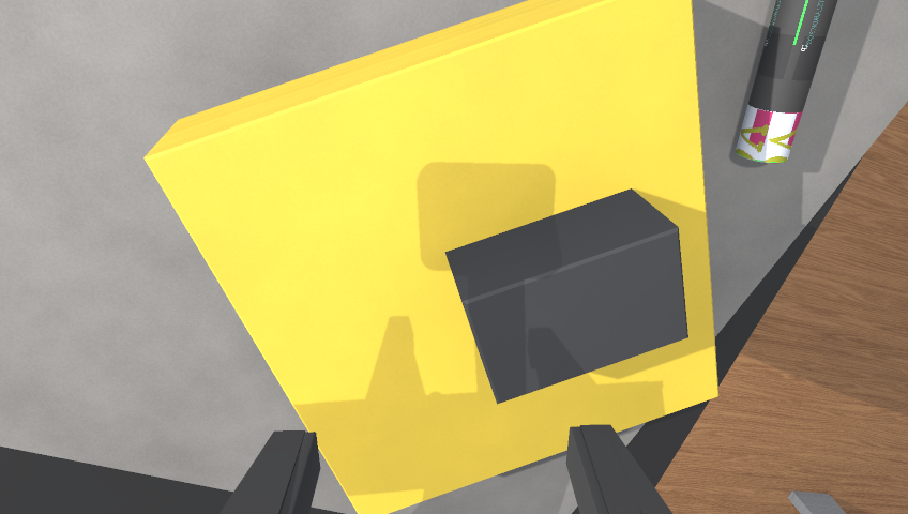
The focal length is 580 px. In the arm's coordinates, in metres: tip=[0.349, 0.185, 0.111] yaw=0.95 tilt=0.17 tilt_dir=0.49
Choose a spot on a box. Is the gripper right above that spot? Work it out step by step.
Box: pixel (427, 177)
Where the gripper would land: (388, 190)
Offset right in the image ~ 0.011 m
Offset up in the image ~ 0.003 m
Image right, in the arm's axes = (cos(yaw), sin(yaw)) = (cos(0.95), sin(0.95)) = (0.582, 0.813)
Image up, in the arm's axes = (-sin(yaw), cos(yaw)) = (-0.813, 0.582)
Move = offset right * image right + offset up * image up = 0.011 * (0.582, 0.813) + 0.003 * (-0.813, 0.582) = (0.004, 0.011) m
New position = tip + move = (0.349, 0.185) + (0.004, 0.011) = (0.353, 0.196) m
Length of the move = sqrt(0.004**2 + 0.011**2) = 0.012 m
Lined up (within 0.02 m)? 0.012 < 0.02, so yes
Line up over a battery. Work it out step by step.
Battery: pixel (784, 78)
Where the gripper would land: (388, 190)
Offset right in the image ~ 0.140 m
Offset up in the image ~ 0.023 m
Image right, in the arm's axes = (cos(yaw), sin(yaw)) = (cos(0.95), sin(0.95)) = (0.582, 0.813)
Image up, in the arm's axes = (-sin(yaw), cos(yaw)) = (-0.813, 0.582)
Move = offset right * image right + offset up * image up = 0.140 * (0.582, 0.813) + 0.023 * (-0.813, 0.582) = (0.063, 0.127) m
New position = tip + move = (0.349, 0.185) + (0.063, 0.127) = (0.412, 0.312) m
Length of the move = sqrt(0.063**2 + 0.127**2) = 0.142 m
Already lined up (within 0.02 m)? 0.142 >= 0.02, so no
